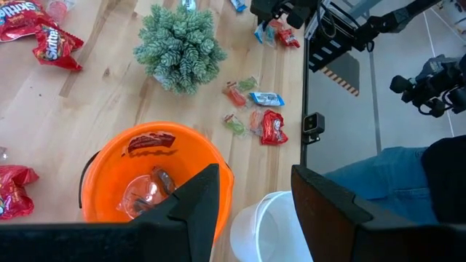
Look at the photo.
Suppose the fingertips of the gripper sit at the origin. Along the camera axes, x right, y down, z forward, where is the candy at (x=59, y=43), in mm?
(-280, -157, 249)
